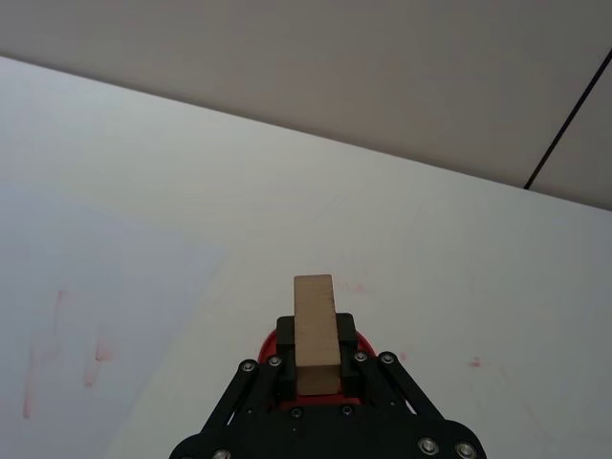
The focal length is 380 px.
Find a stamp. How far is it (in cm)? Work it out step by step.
Location: (316, 326)
Edge pixels: (312, 275), (320, 394)
Size in pixels = √((320 - 312)² + (394 - 275)²) = 119 px
True size ≈ 5.1 cm
Distance from the camera = focal length · true size / size in pixels = 380 · 5.1 / 119 = 16.3 cm
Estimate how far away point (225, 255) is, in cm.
27.3
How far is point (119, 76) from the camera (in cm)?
42.7
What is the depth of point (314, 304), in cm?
16.8
